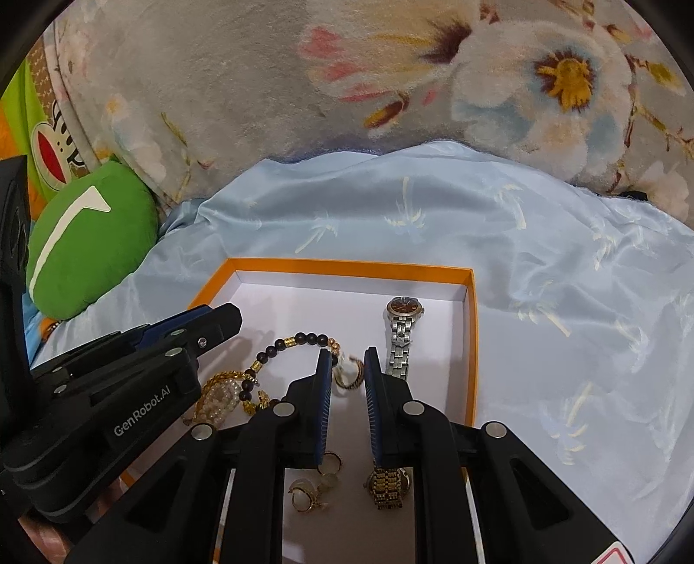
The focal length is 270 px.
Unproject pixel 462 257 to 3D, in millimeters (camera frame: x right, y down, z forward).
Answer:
(84, -25, 187)

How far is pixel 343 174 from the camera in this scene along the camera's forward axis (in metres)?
0.22

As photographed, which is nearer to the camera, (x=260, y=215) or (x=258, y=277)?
(x=258, y=277)

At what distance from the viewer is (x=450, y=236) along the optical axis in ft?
0.63

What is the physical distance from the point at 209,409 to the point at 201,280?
0.16 meters

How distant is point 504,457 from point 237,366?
17.6 cm

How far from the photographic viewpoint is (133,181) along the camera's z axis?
34.6 cm

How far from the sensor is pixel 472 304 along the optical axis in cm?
15.0

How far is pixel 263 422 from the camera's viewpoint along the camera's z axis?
2.80 inches

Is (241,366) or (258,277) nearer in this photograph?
(241,366)

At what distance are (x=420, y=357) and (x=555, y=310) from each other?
0.11 metres

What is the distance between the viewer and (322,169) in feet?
0.81

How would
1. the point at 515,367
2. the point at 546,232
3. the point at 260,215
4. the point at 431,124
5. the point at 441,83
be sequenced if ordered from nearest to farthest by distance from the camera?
1. the point at 515,367
2. the point at 546,232
3. the point at 441,83
4. the point at 431,124
5. the point at 260,215

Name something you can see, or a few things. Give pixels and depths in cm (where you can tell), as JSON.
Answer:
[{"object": "silver watch", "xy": [400, 330], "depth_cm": 16.8}, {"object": "pearl-and-gold bracelet", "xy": [221, 395]}, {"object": "black bead bracelet", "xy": [286, 343]}, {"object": "orange-rimmed white tray", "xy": [347, 263], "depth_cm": 19.3}, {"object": "green cushion", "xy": [86, 247]}]

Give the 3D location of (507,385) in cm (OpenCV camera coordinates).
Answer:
(9.4, 5.6, 13.3)

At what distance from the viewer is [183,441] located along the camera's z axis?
0.06 meters

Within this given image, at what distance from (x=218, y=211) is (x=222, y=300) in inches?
6.25

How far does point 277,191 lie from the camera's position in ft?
0.85
